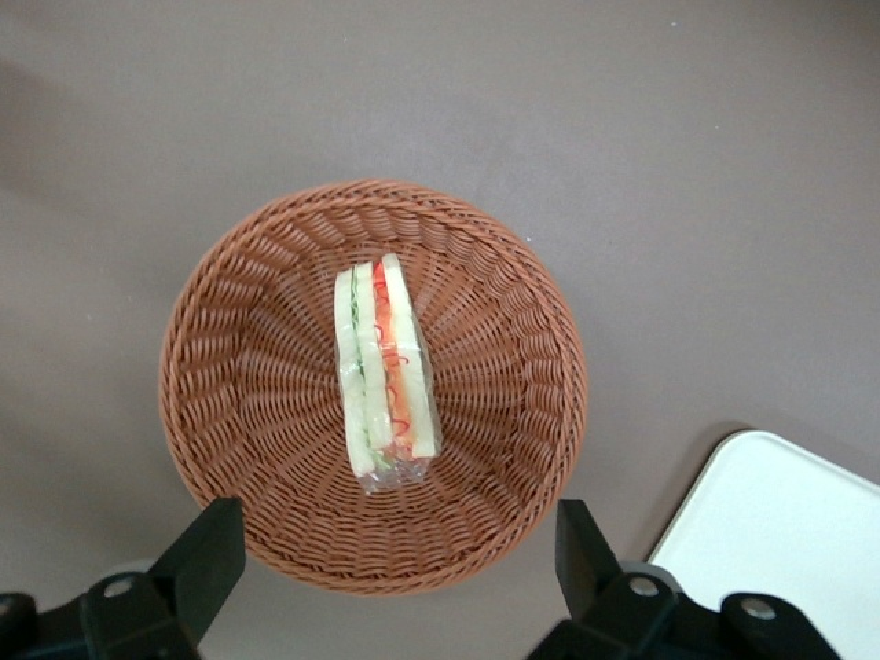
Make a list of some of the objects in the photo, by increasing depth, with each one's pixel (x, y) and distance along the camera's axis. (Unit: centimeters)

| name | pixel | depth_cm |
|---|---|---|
| wrapped sandwich | [392, 429] | 29.5 |
| brown wicker basket | [250, 410] | 40.9 |
| white tray | [765, 513] | 43.2 |

